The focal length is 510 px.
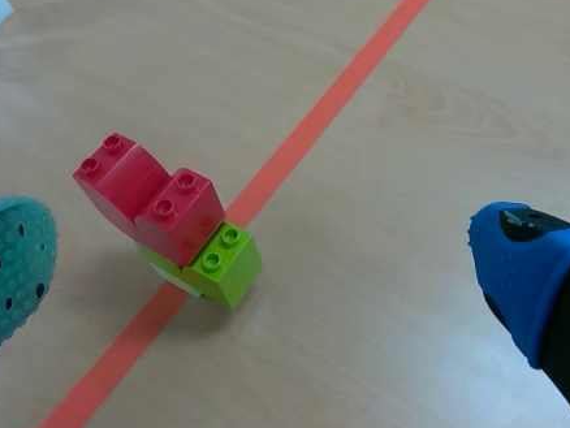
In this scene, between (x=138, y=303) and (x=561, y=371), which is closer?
(x=561, y=371)

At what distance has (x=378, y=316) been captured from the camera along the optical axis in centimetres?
30.1

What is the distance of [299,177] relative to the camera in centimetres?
36.1

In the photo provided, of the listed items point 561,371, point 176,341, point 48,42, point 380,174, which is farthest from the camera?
point 48,42

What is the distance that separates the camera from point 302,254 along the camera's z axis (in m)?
0.33

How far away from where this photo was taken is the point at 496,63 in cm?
39.1

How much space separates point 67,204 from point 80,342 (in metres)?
0.11

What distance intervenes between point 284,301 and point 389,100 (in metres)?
0.18

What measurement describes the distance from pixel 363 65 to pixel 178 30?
0.583ft

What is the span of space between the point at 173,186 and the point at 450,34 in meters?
0.29

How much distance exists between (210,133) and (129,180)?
0.520 ft

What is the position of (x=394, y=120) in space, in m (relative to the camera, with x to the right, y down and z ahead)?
(0.082, -0.070, 0.376)

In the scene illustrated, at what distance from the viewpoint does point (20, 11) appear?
1.691 feet

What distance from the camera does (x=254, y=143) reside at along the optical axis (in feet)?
1.26

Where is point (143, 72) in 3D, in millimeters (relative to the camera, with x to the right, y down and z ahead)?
(-121, -123, 443)

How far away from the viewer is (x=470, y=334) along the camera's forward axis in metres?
0.29

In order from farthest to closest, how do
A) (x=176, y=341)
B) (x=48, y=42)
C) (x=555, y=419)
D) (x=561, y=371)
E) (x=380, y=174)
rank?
(x=48, y=42), (x=380, y=174), (x=176, y=341), (x=555, y=419), (x=561, y=371)

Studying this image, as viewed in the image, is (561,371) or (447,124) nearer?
(561,371)

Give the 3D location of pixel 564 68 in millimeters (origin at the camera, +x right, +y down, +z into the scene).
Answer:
(216, -113, 378)

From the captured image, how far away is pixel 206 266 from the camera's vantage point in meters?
0.26

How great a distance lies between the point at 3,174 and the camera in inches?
15.87

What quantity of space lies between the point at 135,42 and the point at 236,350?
1.006 ft

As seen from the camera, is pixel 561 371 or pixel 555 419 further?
pixel 555 419
